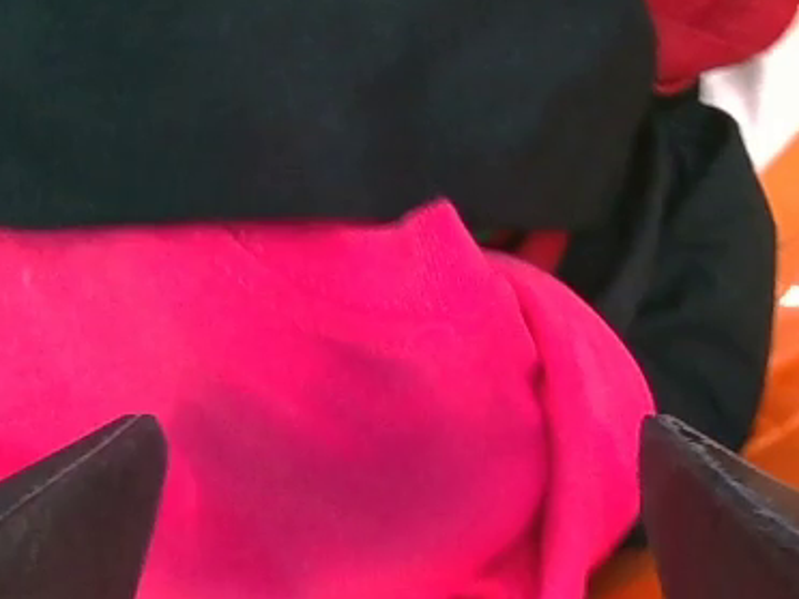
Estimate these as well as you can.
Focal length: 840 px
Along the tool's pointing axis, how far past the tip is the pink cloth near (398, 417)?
About 2.6 cm

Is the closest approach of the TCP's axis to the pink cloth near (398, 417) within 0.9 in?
No

